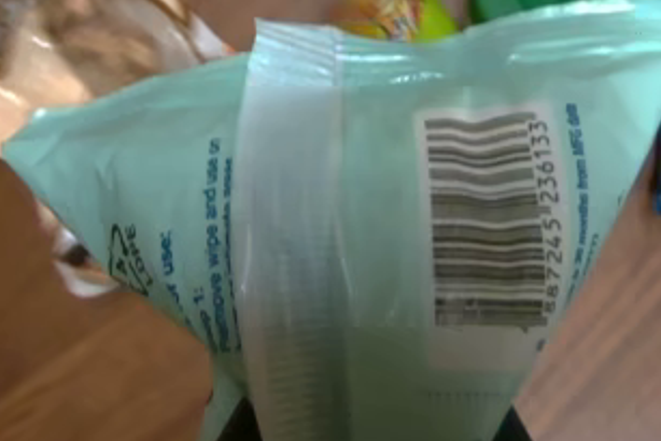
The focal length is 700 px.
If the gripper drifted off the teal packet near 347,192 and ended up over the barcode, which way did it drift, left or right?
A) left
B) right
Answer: B) right
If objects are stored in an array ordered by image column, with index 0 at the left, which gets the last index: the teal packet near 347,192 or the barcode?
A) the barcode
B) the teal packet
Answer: A) the barcode
